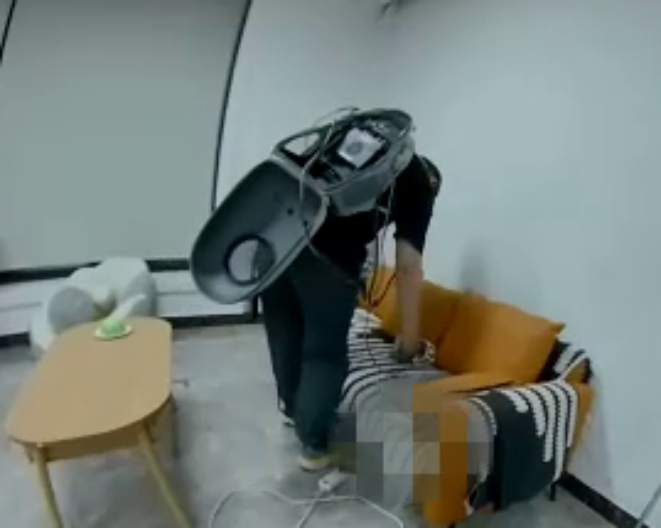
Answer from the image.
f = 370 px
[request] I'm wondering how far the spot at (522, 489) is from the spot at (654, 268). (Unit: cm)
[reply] 88.1 centimeters
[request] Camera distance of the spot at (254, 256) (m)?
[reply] 1.321 meters
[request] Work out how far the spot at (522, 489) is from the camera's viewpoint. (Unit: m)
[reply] 0.861 meters
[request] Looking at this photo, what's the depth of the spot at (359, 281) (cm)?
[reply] 139.0 centimeters
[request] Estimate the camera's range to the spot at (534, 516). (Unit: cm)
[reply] 101.5 centimeters
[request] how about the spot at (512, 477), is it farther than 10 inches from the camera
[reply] Yes
